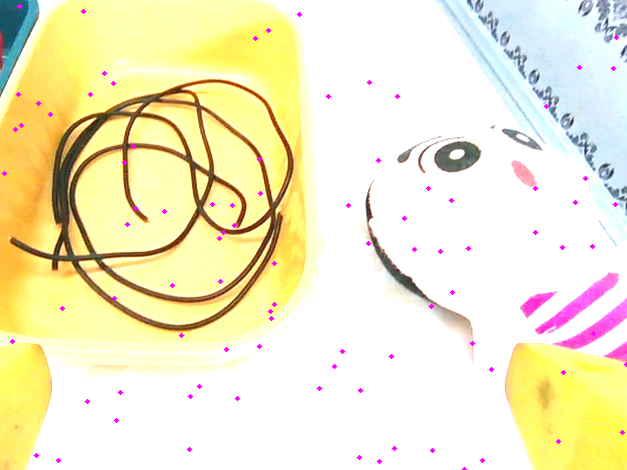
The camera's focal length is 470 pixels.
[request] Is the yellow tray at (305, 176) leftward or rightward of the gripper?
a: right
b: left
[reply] a: right
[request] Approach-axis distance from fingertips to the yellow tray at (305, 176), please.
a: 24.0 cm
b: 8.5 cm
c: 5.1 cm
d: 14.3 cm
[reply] d: 14.3 cm
